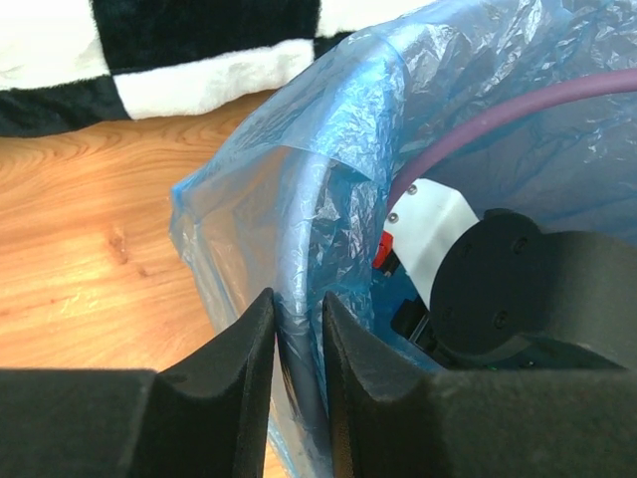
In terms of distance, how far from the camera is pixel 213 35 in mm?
287

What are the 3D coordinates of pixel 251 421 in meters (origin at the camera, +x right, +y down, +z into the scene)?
(-0.012, 0.033, 0.076)

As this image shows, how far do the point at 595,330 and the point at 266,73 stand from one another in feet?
0.93

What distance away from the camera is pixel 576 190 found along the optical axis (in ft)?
0.78

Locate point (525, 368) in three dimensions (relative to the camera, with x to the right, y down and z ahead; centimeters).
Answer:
(7.0, 4.4, 14.8)

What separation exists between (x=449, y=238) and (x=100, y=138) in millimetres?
319

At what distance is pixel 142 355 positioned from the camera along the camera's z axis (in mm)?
362

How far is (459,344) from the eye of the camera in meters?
0.16

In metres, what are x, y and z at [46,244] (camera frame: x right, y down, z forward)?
(-0.233, 0.005, 0.356)

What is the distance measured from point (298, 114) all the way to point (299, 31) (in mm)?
197

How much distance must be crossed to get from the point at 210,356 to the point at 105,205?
13.14 inches

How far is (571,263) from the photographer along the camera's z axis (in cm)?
13.4

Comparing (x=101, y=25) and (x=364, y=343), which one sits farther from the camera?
(x=101, y=25)

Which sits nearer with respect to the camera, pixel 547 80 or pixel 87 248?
pixel 547 80

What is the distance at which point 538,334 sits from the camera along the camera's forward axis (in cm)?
13.3

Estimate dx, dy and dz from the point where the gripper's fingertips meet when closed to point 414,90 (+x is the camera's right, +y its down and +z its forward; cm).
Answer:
(4.2, -7.5, 1.2)

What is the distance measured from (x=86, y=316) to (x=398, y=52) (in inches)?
13.14

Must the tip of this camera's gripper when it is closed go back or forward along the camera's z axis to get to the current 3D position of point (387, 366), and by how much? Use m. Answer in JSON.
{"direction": "back", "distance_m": 0.066}

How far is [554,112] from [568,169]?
0.113 ft

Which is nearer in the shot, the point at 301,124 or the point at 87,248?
the point at 301,124

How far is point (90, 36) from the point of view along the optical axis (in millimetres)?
258

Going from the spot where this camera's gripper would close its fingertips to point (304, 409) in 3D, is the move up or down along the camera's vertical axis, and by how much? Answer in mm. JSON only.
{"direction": "down", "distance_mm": 30}

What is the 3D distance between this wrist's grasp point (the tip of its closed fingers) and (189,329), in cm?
25.6

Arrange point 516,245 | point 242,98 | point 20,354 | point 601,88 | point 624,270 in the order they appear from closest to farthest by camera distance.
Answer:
1. point 624,270
2. point 516,245
3. point 601,88
4. point 20,354
5. point 242,98

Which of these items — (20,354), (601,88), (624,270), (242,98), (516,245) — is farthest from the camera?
(242,98)

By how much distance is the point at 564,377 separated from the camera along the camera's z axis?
0.04 metres

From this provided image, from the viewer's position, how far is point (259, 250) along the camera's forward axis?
144 millimetres
